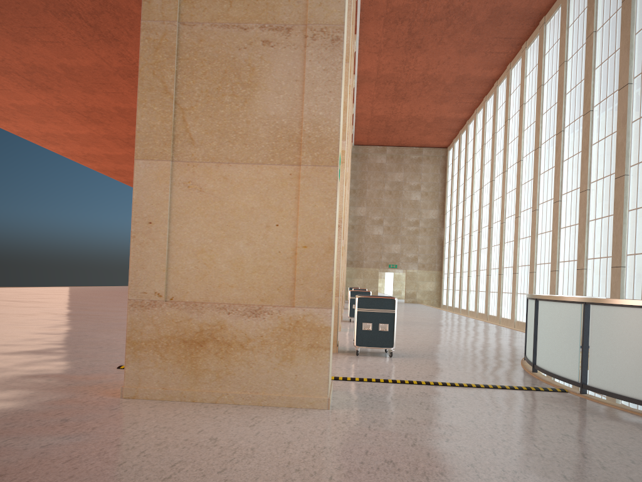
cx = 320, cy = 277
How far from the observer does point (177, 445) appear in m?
6.00

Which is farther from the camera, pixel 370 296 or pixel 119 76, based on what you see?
pixel 119 76

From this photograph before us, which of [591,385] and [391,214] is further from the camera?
[391,214]

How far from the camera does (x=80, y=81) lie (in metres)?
45.3

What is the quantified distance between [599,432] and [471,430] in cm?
176

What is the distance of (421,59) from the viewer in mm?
37831

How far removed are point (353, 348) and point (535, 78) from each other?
978 inches

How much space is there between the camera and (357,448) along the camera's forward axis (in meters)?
6.18

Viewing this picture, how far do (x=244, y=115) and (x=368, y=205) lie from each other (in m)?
54.4

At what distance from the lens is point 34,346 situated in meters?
13.2

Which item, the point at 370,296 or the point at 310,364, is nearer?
the point at 310,364

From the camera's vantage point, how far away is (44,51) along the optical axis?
3929cm

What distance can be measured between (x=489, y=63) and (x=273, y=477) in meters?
38.7

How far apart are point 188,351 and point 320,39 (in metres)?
4.94

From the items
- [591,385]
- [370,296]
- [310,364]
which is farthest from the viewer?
[370,296]

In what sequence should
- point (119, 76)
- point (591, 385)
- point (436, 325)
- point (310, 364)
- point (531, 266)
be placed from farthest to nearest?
point (119, 76) > point (531, 266) > point (436, 325) > point (591, 385) > point (310, 364)

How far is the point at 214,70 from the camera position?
8199 millimetres

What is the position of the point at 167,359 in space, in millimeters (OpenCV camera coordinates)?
(-2262, 1202, 8154)

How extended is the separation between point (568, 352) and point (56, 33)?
125 ft

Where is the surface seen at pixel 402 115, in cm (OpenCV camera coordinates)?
(737, -1471, 5035)

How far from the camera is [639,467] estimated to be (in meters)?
5.95

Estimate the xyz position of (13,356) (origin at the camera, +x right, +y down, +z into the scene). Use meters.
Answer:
(-6.46, 1.65, 11.65)

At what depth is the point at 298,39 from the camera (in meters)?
8.14
